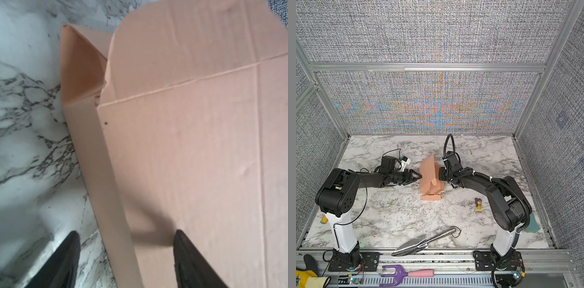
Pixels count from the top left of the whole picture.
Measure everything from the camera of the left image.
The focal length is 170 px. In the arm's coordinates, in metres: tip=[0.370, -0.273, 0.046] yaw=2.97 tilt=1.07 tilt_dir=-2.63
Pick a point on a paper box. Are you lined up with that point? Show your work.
Paper box: at (216, 145)
Where the gripper would land if lowered straight down: (124, 237)
Gap right in the picture ≈ 0.011 m
Gap up in the picture ≈ 0.048 m
Picture right, in the arm's axes = (cos(yaw), sin(yaw)) = (cos(2.97), sin(2.97)) = (-0.985, 0.171)
Picture up, in the arm's axes = (-sin(yaw), cos(yaw)) = (-0.171, -0.985)
Move = gap right · picture right + gap up · picture up = 0.011 · (-0.985, 0.171) + 0.048 · (-0.171, -0.985) = (-0.019, -0.045) m
New position = tip + move = (0.370, -0.273) + (-0.019, -0.045) = (0.351, -0.318) m
Distance to move = √((-0.019)² + (-0.045)²) = 0.049 m
Lined up (within 0.02 m)? 0.049 ≥ 0.02, so no
